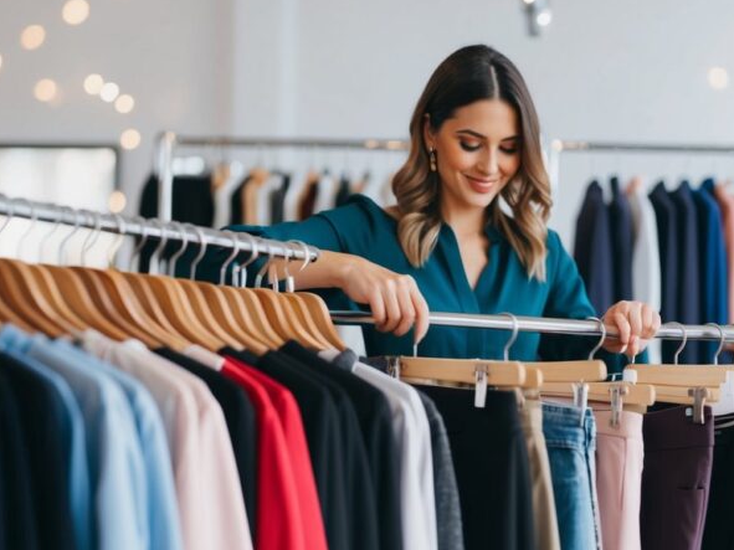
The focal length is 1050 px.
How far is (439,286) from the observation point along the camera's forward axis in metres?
2.05

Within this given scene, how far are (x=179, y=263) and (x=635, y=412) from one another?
144 centimetres

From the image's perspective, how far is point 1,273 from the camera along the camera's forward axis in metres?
1.12

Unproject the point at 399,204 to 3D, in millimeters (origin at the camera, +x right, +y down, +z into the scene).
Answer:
(67, -145, 2162)

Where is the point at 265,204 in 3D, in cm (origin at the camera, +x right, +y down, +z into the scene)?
(-37, -26, 385)

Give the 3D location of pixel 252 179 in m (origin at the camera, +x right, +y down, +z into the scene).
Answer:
(-0.41, -0.34, 3.85)

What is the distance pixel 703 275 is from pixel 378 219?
1688 millimetres

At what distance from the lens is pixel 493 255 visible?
2109 mm

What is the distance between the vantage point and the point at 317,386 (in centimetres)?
111

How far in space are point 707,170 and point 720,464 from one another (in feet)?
11.6

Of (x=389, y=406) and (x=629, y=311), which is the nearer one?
(x=389, y=406)

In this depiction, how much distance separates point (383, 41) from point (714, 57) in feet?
5.08

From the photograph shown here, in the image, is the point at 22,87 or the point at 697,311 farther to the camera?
the point at 22,87

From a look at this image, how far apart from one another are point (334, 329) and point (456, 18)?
369 centimetres

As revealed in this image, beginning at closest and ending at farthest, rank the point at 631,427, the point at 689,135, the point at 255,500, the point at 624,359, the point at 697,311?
the point at 255,500, the point at 631,427, the point at 624,359, the point at 697,311, the point at 689,135

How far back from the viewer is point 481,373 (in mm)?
1330

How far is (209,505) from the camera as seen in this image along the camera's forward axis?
1.00 meters

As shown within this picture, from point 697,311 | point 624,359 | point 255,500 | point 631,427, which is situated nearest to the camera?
point 255,500

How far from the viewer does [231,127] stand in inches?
193

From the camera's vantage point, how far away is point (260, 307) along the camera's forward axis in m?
1.35

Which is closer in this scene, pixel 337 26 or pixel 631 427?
pixel 631 427

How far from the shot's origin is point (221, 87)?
500cm

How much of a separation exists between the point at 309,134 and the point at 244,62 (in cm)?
44
